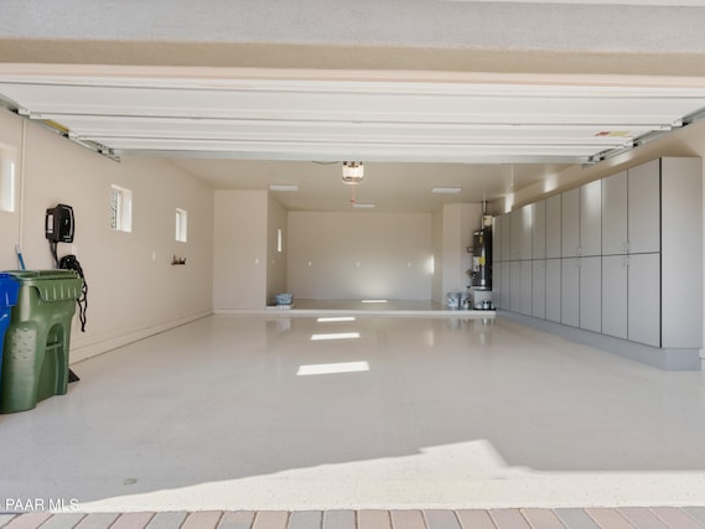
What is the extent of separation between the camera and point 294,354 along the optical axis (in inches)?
212

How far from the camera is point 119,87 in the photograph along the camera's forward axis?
10.7 ft

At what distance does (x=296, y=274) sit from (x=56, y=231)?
10.2 meters

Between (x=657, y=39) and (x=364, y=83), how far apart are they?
162 cm

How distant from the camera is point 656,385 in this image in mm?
4035

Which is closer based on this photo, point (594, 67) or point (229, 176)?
point (594, 67)

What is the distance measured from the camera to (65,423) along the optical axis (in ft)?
9.61

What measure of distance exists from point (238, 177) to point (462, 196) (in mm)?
5215

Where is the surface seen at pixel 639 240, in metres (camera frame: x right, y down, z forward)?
(3.26, -0.27, 5.13)

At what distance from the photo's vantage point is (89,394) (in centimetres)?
362

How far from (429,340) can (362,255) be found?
26.5 feet

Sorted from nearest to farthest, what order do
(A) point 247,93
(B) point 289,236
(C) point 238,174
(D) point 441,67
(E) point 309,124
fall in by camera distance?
1. (D) point 441,67
2. (A) point 247,93
3. (E) point 309,124
4. (C) point 238,174
5. (B) point 289,236

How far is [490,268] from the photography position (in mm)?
10700

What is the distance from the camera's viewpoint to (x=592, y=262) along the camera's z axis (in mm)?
6075

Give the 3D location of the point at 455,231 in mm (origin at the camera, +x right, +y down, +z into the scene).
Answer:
(2718, -884, 11926)

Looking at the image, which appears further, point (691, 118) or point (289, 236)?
point (289, 236)

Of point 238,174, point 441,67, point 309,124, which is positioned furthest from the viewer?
point 238,174

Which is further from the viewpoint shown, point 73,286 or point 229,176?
point 229,176

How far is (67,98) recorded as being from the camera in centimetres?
350

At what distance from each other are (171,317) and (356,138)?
4.94 metres

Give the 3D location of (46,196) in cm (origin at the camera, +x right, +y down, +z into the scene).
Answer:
(-296, -66, 436)

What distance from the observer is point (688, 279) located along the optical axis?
4786mm

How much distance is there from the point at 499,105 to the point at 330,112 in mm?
1365
